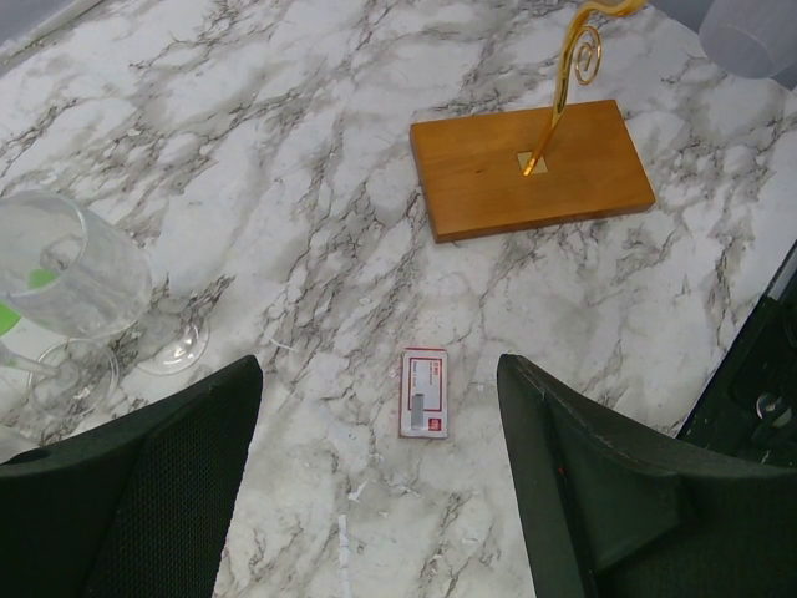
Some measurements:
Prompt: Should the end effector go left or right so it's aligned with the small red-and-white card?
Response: Right.

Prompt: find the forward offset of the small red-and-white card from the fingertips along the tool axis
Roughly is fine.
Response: 13cm.

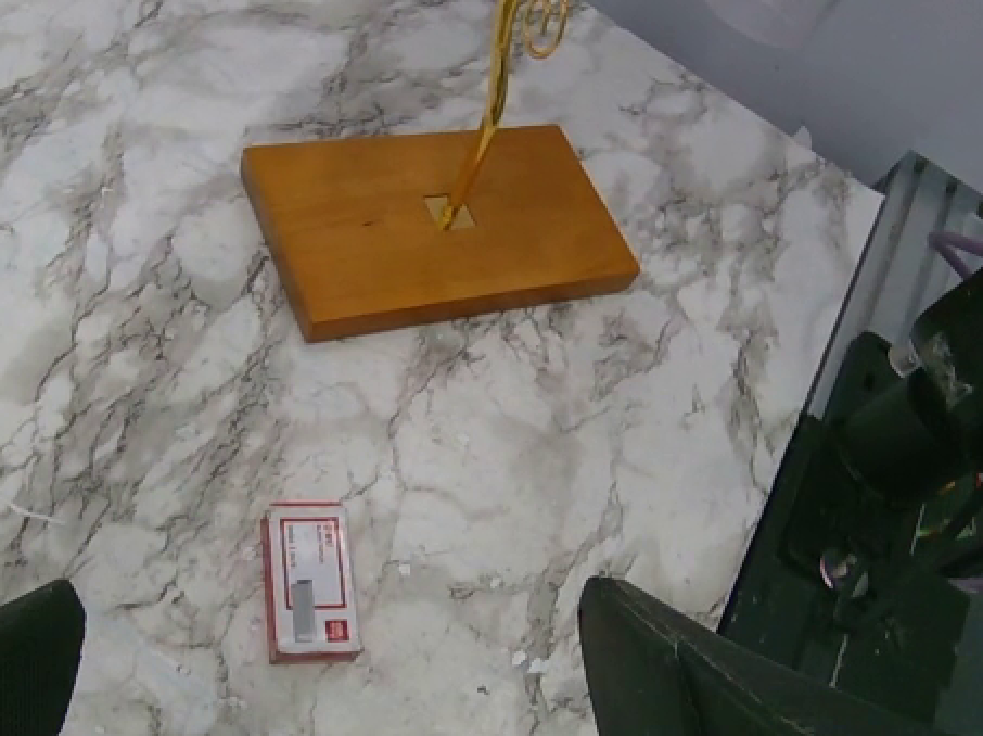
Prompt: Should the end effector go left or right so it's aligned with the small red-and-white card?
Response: Left.

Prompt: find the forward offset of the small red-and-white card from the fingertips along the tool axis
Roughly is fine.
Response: 11cm.

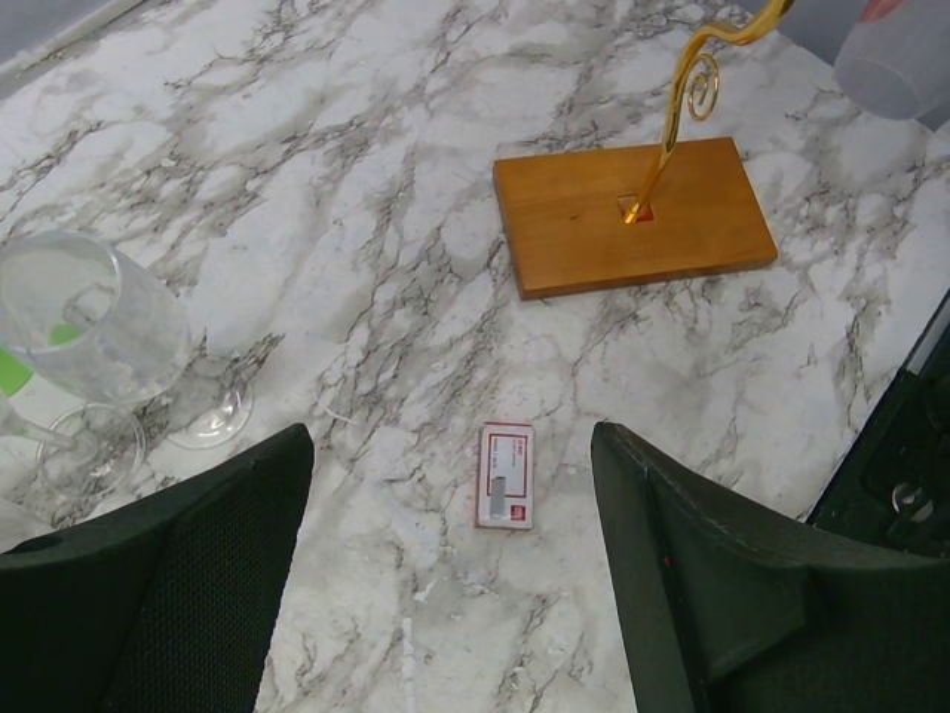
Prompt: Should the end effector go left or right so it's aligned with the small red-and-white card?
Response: Right.

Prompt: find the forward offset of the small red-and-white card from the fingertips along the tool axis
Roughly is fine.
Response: 13cm.

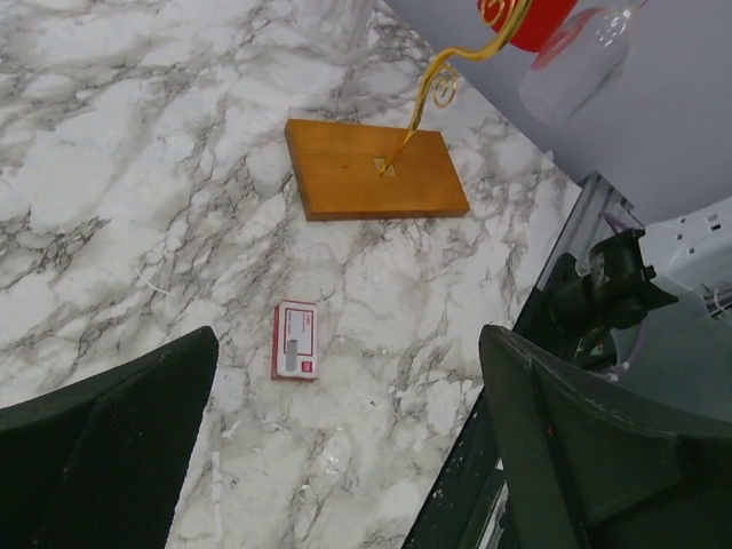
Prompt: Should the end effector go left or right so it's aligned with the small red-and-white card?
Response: Left.

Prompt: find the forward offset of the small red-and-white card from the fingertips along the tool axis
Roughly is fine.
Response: 15cm.

